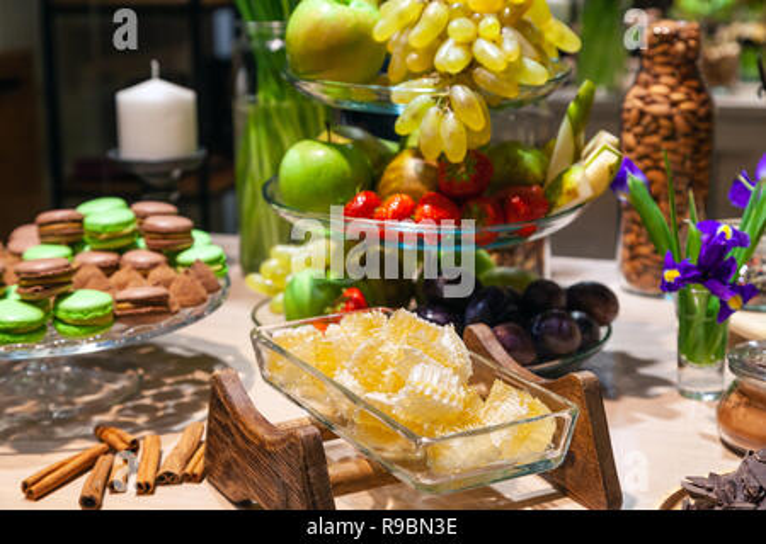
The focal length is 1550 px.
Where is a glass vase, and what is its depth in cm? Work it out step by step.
Position in the image: (264, 135)
Edges: (256, 271), (269, 22)
Span in the image = sqrt((269 - 256)^2 + (271 - 22)^2) = 249 px
Actual span ≈ 25.0 cm
Depth = focal length * actual span / span in the image = 1550 * 25.0 / 249 = 155.6 cm
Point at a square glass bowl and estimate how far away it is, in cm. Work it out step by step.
Position in the image: (407, 441)
Edges: (261, 373), (560, 461)
Span in the image = sqrt((560 - 261)^2 + (461 - 373)^2) = 312 px
Actual span ≈ 20.1 cm
Depth = focal length * actual span / span in the image = 1550 * 20.1 / 312 = 99.9 cm
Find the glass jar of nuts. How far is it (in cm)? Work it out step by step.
Position in the image: (661, 133)
Edges: (644, 293), (681, 21)
Span in the image = sqrt((681 - 644)^2 + (293 - 21)^2) = 275 px
Actual span ≈ 26.7 cm
Depth = focal length * actual span / span in the image = 1550 * 26.7 / 275 = 150.5 cm
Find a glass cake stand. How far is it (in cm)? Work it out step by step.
Position in the image: (419, 232)
Edges: (266, 201), (576, 218)
Span in the image = sqrt((576 - 266)^2 + (218 - 201)^2) = 310 px
Actual span ≈ 25.4 cm
Depth = focal length * actual span / span in the image = 1550 * 25.4 / 310 = 127.0 cm
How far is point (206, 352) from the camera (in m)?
1.395
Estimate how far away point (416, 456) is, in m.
0.973
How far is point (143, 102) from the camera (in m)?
1.604
